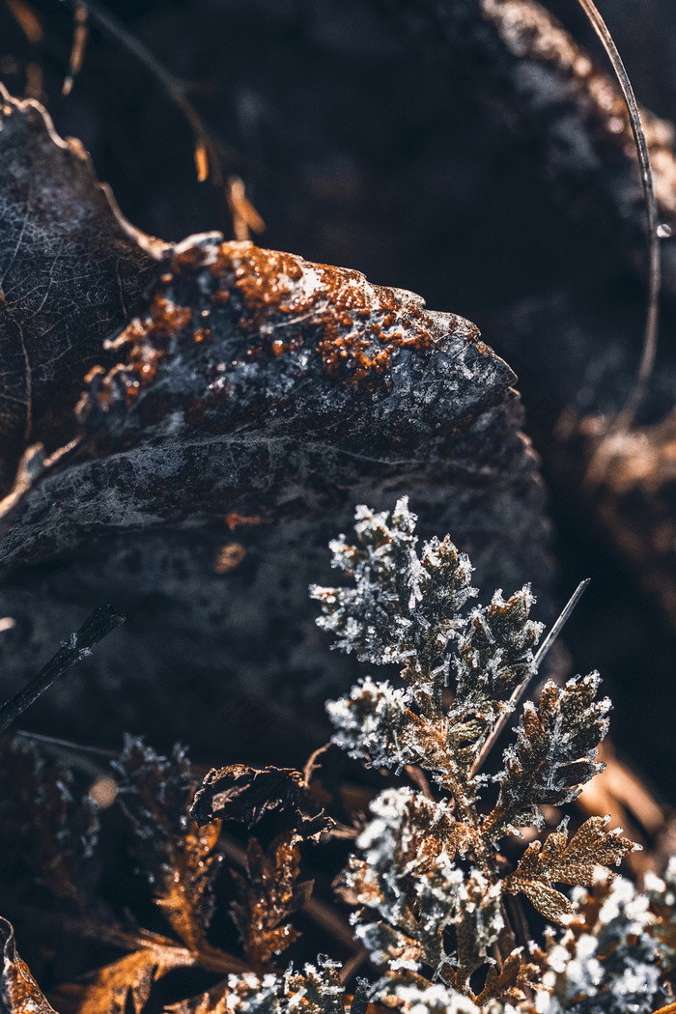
<question>The withered leaf @ (170, 838) — how wide is it in reality, in inches? Tell me briefly.</question>
<answer>About 0.4 inches.</answer>
<question>How long is the withered leaf @ (170, 838), measured along its longest visible side, in inches? Tell me briefly.</question>
<answer>1.0 inches.</answer>
<question>Give me the width of the frosted leaf @ (395, 594), please. In inches, please. Tell me briefly.</question>
<answer>Somewhere near 0.7 inches.</answer>
<question>What is the distance between the camera and the dry plant stem @ (530, 675), in inches? Tell me briefly.</question>
<answer>4.1 inches, roughly.</answer>
<question>What is the true 3D distance from the withered leaf @ (170, 838) to the dry plant stem @ (530, 675), in inches? Tell me briefly.</question>
<answer>Close to 1.9 inches.</answer>
